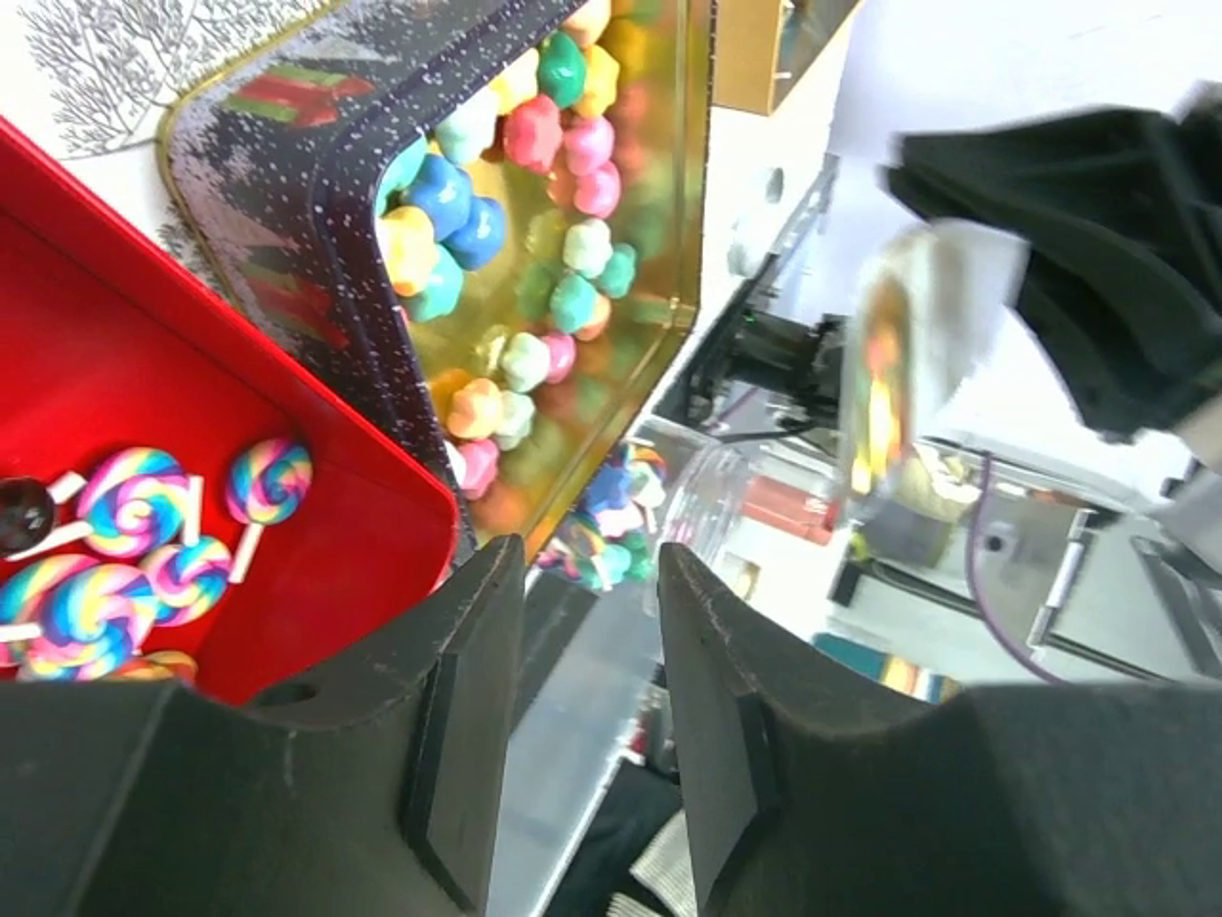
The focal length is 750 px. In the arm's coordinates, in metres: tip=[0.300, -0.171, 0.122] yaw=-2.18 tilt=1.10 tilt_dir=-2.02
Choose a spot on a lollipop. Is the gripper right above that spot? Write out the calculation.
Lollipop: pixel (273, 472)
Going straight down, the gripper lands at: (321, 448)
Error right in the picture ≈ 0.004 m
Error up in the picture ≈ -0.023 m
Picture right, in the arm's axes = (cos(yaw), sin(yaw)) = (cos(-2.18), sin(-2.18)) = (-0.572, -0.820)
Picture up, in the arm's axes = (-sin(yaw), cos(yaw)) = (0.820, -0.572)
Move = error right · picture right + error up · picture up = 0.004 · (-0.572, -0.820) + (-0.023) · (0.820, -0.572) = (-0.021, 0.010) m
New position = tip + move = (0.300, -0.171) + (-0.021, 0.010) = (0.279, -0.161) m
Length of the move = √((-0.021)² + 0.010²) = 0.023 m
Lined up (within 0.02 m)? 0.023 ≥ 0.02, so no
